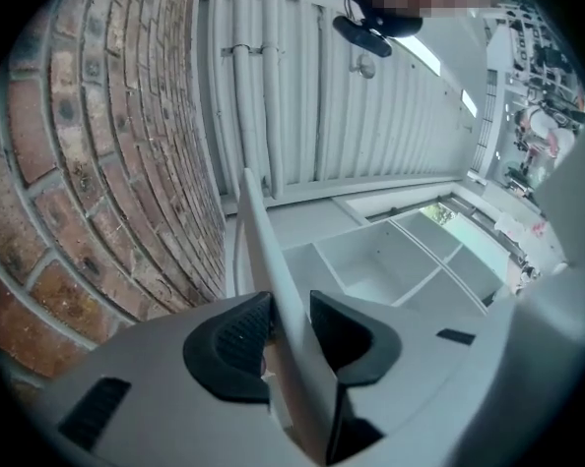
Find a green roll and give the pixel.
I don't see a green roll.
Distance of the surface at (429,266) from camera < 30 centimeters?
No
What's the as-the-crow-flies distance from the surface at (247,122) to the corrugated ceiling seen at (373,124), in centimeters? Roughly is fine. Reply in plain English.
The straight-line distance between the surface at (247,122) and the corrugated ceiling seen at (373,124) is 146 centimeters.
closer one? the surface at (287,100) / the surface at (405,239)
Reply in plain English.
Of the surface at (287,100) and the surface at (405,239), the lower depth value goes to the surface at (405,239).
